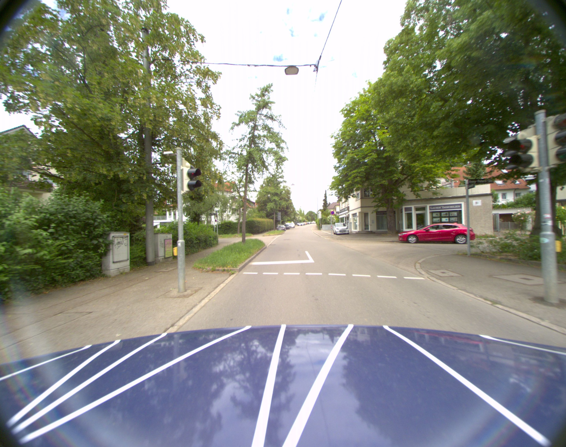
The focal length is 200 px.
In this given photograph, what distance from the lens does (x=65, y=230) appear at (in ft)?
17.3

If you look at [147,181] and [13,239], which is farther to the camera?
[147,181]

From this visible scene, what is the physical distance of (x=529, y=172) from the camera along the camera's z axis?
3.48m

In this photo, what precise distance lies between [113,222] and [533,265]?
556 inches

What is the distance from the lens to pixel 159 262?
9.07 m

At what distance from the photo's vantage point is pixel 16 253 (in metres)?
4.40

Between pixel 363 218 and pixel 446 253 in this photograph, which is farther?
pixel 363 218

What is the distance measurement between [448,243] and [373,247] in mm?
4625

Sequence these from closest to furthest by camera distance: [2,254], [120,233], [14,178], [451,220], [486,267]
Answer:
1. [2,254]
2. [14,178]
3. [486,267]
4. [120,233]
5. [451,220]

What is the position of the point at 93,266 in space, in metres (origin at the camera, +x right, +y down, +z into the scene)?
(-5.88, 1.27, 6.14)

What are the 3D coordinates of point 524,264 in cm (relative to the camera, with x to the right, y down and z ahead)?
(738, 120, 611)

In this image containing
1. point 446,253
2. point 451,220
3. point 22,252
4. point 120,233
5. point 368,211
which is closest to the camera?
point 22,252

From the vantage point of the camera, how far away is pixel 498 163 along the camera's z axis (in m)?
6.78

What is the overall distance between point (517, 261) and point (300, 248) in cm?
1092

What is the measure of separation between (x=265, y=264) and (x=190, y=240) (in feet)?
20.3

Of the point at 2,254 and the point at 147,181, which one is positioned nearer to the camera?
the point at 2,254

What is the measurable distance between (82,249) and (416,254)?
14.2m

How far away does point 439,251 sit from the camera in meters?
11.4

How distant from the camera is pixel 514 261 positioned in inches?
270

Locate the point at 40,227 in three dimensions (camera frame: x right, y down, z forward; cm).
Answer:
(-621, 6, 507)

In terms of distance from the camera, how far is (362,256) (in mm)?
10674

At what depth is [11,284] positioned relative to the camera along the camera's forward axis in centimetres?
434

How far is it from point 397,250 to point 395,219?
900cm
